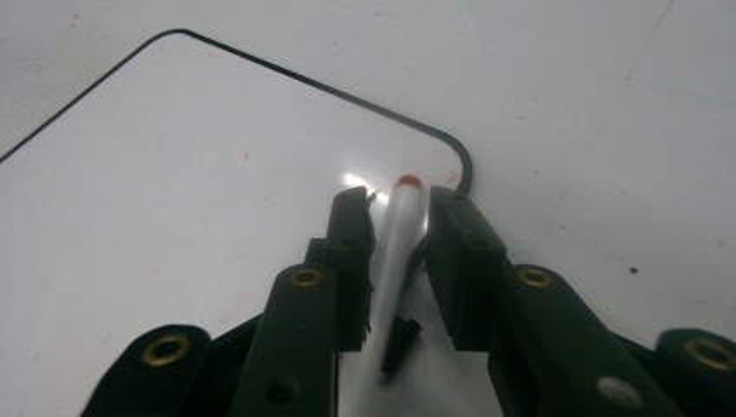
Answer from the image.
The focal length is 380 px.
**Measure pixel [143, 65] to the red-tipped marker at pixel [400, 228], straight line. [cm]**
~18.7 cm

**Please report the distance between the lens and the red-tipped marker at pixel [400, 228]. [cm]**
~11.4 cm

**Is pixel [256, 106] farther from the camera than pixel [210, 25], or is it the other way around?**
pixel [210, 25]

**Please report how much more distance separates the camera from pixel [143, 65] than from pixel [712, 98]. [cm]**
~7.1 cm

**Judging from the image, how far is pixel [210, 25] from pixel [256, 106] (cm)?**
~8.6 cm

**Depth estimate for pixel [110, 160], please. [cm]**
~17.5 cm

